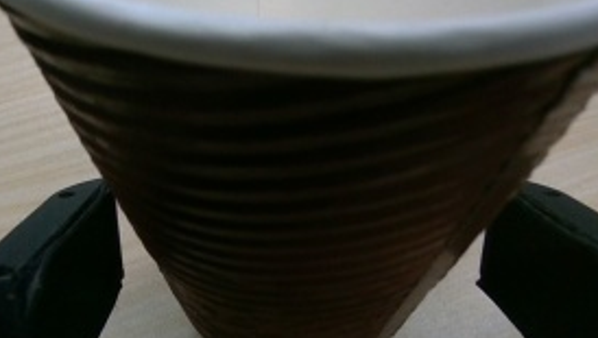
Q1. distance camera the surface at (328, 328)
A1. 88 mm

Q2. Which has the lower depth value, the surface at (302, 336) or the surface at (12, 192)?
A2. The surface at (302, 336)

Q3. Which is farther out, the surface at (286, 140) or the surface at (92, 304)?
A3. The surface at (92, 304)

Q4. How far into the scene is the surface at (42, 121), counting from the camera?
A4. 183 mm

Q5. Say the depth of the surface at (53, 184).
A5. 161 mm

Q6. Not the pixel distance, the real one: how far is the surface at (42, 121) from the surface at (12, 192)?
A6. 38 mm

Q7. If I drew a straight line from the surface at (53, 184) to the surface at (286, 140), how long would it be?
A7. 144 mm

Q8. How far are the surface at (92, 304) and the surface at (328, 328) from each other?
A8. 43 mm

